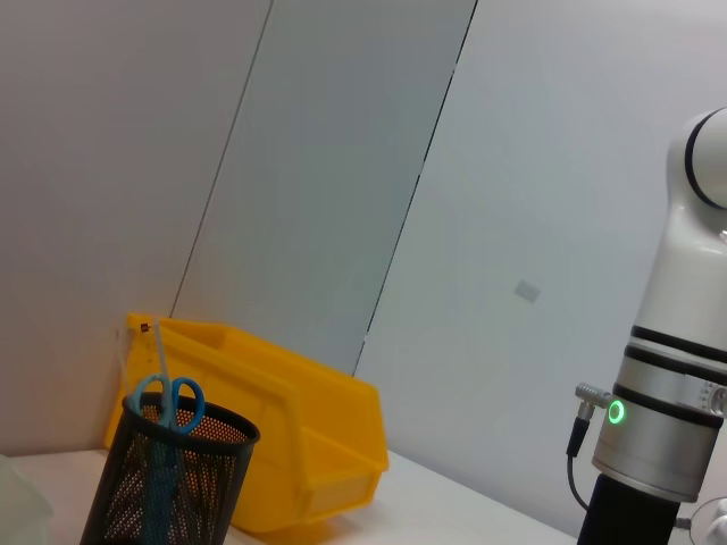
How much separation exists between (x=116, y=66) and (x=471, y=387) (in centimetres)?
60.9

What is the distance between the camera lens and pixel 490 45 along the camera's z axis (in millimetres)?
974

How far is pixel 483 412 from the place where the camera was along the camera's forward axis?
91.8 centimetres

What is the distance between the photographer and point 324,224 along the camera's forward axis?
0.823m

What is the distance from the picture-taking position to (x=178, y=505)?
0.380m

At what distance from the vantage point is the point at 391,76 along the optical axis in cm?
85.6

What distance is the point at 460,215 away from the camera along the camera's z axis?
0.967 metres

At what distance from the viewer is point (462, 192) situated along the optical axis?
3.178 ft

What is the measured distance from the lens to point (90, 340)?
22.56 inches

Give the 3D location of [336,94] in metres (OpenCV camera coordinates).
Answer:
(-0.022, -0.201, 0.770)

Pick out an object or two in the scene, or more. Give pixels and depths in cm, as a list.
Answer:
- pen holder (172, 481): 37.6 cm
- bin (306, 454): 51.1 cm

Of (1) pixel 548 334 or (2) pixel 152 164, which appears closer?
(2) pixel 152 164

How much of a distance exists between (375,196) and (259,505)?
1.599 ft

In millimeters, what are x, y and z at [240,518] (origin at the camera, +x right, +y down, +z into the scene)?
(-88, 185, 529)

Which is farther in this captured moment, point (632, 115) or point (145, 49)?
point (632, 115)

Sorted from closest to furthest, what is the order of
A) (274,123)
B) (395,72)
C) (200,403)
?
(200,403) → (274,123) → (395,72)

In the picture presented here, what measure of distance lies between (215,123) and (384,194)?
1.145 feet

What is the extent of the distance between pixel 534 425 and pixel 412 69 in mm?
483
